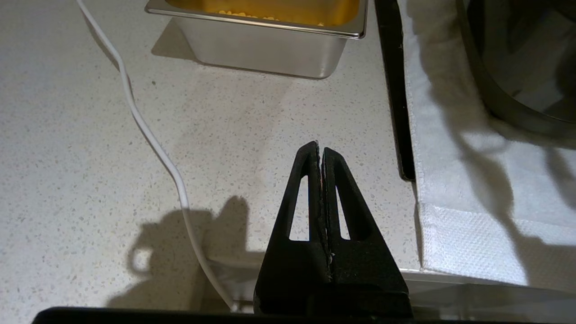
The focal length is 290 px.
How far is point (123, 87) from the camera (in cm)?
37.8
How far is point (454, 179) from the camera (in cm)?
32.7
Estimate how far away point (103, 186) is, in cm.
30.8
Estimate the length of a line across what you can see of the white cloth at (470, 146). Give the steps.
Physical size ≈ 17.0 cm
Opposite edges: (413, 152), (549, 140)
Size in pixels = sqrt((549 - 413)^2 + (152 - 140)^2) = 137 px
